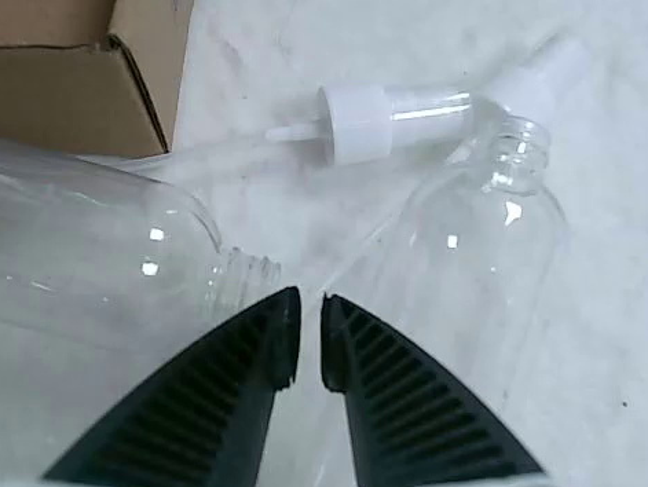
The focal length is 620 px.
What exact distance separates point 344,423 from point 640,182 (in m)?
0.118

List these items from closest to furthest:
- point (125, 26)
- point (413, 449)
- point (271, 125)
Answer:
point (413, 449)
point (125, 26)
point (271, 125)

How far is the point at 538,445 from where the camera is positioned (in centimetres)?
16.3

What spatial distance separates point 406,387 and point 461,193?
93 millimetres

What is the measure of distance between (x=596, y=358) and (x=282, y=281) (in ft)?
0.295

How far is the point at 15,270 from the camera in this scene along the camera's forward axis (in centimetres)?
17.0

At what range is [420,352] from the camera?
116 mm

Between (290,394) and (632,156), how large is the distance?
0.425 ft

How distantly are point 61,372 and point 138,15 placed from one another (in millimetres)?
91

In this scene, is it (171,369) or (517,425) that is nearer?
(171,369)

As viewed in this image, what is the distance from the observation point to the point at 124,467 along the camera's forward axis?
0.284 feet

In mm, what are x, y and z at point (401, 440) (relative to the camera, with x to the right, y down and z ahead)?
(12, 30, 94)

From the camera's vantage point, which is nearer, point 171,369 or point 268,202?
point 171,369

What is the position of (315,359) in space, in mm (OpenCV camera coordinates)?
(-2, 31, 167)

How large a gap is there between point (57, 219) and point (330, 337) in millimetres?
93

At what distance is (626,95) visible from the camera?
203mm

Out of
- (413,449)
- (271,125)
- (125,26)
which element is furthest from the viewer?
(271,125)

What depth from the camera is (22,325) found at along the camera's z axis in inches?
6.55

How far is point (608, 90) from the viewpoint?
0.203 metres

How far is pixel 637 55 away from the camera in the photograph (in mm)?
209

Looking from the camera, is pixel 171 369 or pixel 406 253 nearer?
pixel 171 369

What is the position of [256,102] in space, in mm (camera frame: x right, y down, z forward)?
(-21, -44, 193)

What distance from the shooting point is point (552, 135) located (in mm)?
195
